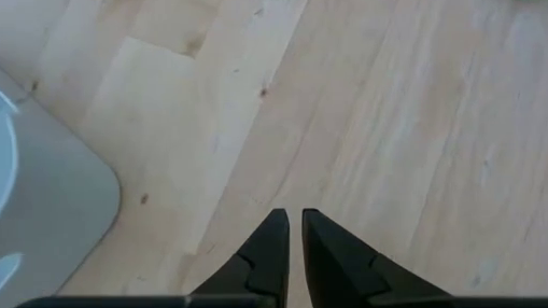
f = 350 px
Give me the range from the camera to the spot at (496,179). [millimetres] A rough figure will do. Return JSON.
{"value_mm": 168}
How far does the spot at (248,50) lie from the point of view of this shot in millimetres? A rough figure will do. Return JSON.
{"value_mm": 194}
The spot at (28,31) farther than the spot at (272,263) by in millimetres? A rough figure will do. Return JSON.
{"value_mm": 140}
